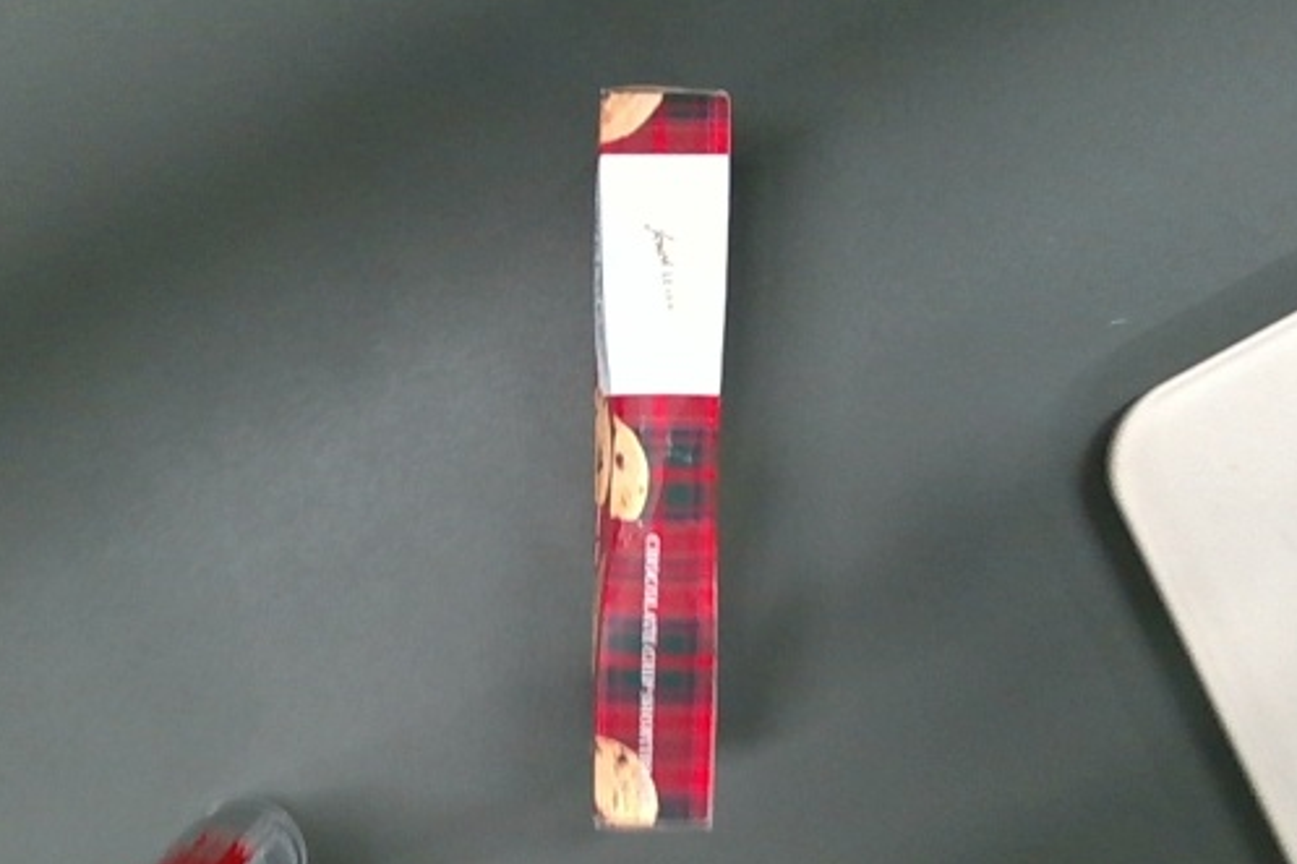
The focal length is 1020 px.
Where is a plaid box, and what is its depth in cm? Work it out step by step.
Pixel: (656, 460)
Edges: (659, 823), (663, 90)
Span in the image = √((663 - 659)² + (823 - 90)²) = 733 px
Real span ≈ 23.2 cm
Distance = focal length · real span / span in the image = 1020 · 23.2 / 733 = 32.3 cm
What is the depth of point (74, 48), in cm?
38.5
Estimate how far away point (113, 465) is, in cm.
40.4
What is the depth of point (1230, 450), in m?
0.399
